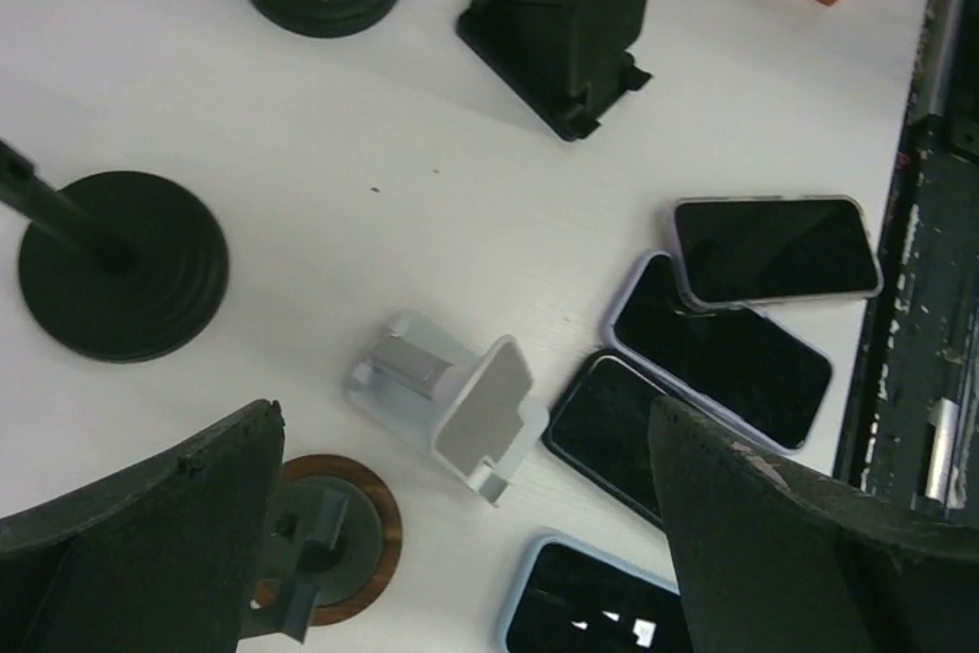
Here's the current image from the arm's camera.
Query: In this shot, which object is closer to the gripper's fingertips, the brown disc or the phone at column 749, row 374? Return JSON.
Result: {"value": "brown disc"}
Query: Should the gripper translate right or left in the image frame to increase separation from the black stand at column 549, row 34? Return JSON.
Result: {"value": "left"}
